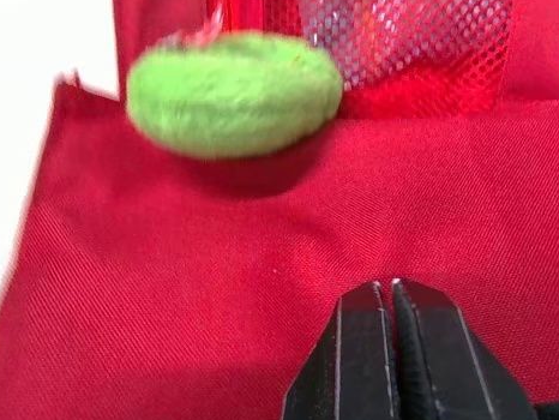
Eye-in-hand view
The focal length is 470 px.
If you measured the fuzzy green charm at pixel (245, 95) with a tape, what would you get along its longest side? It comes to about 5.5 centimetres.
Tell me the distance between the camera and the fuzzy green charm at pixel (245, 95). Estimated at 10.9 centimetres.
